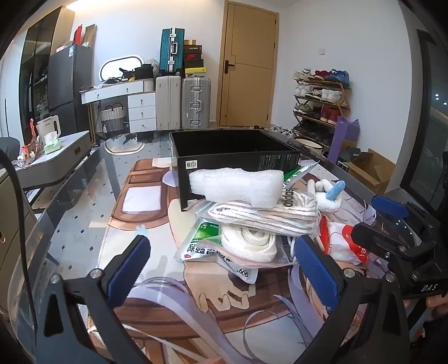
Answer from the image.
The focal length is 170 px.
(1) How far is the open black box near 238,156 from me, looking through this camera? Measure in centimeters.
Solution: 20.1
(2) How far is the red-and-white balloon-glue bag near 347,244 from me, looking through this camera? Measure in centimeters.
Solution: 14.5
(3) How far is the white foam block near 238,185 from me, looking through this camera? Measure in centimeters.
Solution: 14.6
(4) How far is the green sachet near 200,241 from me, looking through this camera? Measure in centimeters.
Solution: 13.9
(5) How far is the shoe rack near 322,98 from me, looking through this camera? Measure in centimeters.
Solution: 130.4
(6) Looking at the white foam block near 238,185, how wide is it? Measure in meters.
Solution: 0.030
